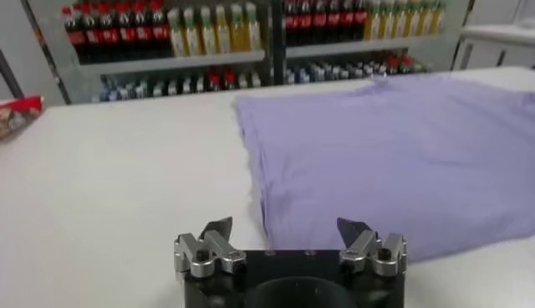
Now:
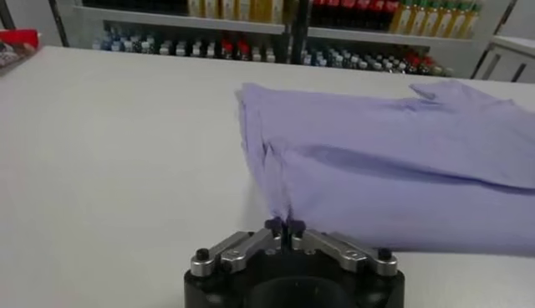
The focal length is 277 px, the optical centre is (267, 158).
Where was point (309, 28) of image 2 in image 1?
[288, 50]
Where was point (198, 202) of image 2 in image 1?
[180, 217]
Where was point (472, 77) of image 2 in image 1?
[451, 69]
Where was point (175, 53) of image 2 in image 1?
[167, 93]
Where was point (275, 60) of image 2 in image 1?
[261, 84]
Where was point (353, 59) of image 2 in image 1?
[334, 70]
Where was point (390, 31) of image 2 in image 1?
[364, 39]
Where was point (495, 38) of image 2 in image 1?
[464, 29]
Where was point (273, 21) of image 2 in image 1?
[253, 49]
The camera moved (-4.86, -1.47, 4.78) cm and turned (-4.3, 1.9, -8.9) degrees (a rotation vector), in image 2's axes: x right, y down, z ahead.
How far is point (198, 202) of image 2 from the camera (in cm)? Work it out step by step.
In image 1: (180, 217)
Lens distortion: small
Corrected for the turn = (180, 217) rotated by (4.3, -1.9, 8.9) degrees = (164, 181)
Shift in x = 164 - 198 = -34 px
Pixels from centre = 164 - 267 = -103 px
Depth = (focal length * move right - pixels from centre * move ahead) / shift = (277 * (-4.86) - (-103) * 4.78) / (-34) = (-1346.22 - (-492.34)) / (-34) = -853.88 / (-34) = 25.1 cm
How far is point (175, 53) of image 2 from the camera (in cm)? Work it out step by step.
In image 1: (167, 93)
Lens distortion: small
Corrected for the turn = (167, 93) rotated by (4.3, -1.9, 8.9) degrees = (167, 54)
Shift in x = 167 - 175 = -8 px, too small to triangulate
Depth ~ 132.9 cm
